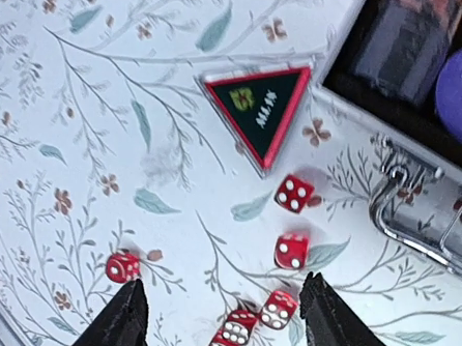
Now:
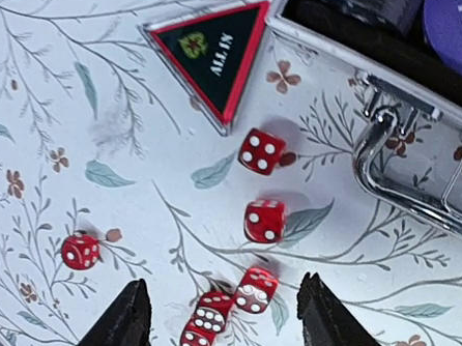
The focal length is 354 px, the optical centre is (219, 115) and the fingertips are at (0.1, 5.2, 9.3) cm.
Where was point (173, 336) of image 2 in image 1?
out of view
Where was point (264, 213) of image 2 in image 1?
[292, 245]
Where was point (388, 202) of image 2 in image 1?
[396, 242]
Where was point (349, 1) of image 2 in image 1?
[376, 79]
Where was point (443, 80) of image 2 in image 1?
[447, 145]
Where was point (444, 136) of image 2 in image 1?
[446, 189]
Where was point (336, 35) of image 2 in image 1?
[364, 104]
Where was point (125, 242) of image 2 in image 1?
[165, 262]
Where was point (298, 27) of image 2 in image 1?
[334, 96]
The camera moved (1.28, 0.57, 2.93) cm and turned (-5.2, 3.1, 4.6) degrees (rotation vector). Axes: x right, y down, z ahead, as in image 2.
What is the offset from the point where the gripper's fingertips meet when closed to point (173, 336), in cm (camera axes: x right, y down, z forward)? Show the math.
Same point in image 1: out of view, so can't triangulate
Depth by eye ~ 16.4 cm
Right of the camera ~ -2.5 cm
Down from the camera ~ 11.9 cm
Offset = (right, down, depth) - fingertips = (-2.5, 11.9, 16.4) - (0.1, 5.2, 9.3) = (-2.6, 6.7, 7.1) cm
Between the fingers? no
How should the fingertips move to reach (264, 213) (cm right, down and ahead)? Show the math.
Same point in image 1: (292, 245)
Lens distortion: too large to triangulate
Depth by eye ~ 13.8 cm
Right of the camera ~ 1.8 cm
Down from the camera ~ 4.0 cm
Offset = (right, down, depth) - fingertips = (1.8, 4.0, 13.8) - (0.1, 5.2, 9.3) = (1.7, -1.2, 4.5) cm
Between the fingers? no
